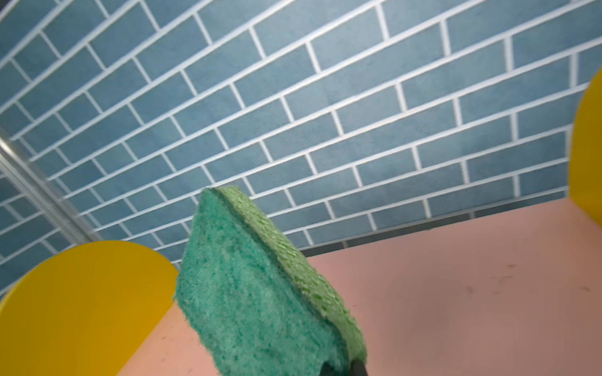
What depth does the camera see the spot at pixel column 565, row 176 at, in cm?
32.9 cm
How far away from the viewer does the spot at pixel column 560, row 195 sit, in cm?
34.0 cm
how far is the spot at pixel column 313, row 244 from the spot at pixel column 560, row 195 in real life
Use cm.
39.6 cm
